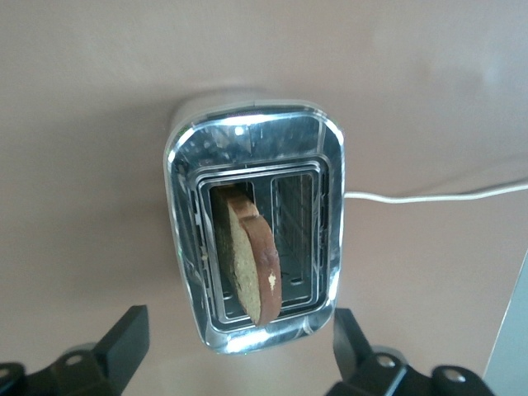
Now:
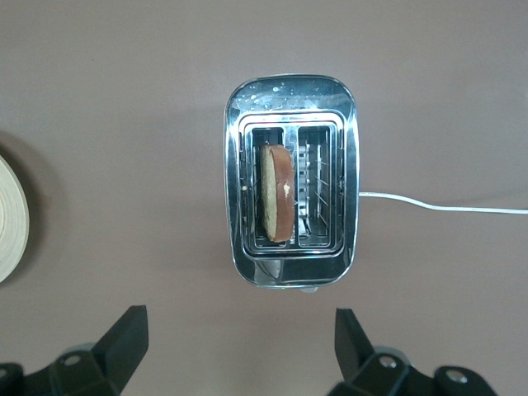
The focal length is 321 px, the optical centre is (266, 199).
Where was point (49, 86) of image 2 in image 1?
out of view
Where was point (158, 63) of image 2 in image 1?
[32, 47]
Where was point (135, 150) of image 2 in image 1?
[26, 176]
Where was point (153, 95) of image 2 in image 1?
[34, 96]
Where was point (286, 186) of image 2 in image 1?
[271, 277]
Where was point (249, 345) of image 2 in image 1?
[212, 359]
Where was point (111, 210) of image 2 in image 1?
[8, 256]
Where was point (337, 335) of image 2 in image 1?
on the gripper
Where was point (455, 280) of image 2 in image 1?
[407, 263]
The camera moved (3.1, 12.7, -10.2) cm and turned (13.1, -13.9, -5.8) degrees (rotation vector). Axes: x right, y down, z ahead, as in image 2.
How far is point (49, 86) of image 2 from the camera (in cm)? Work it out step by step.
Same point in image 1: out of view, so can't triangulate
Depth by eye ≈ 53.4 cm
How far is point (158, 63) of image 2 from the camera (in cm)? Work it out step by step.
Same point in image 1: (32, 47)
Lens distortion: small
With the camera's turn undone = (32, 47) rotated by (-13.1, 13.9, 5.8) degrees = (157, 127)
Parallax in y = 127 - 63 = 64 px
Pixels from centre = 127 - 199 = -72 px
Depth = (focal length × move down - pixels from centre × move ahead) / parallax = (321 × 12.7 - (-72) × (-10.2)) / 64 = (4076.7 - 734.4) / 64 = 3342.3 / 64 = 52.2 cm
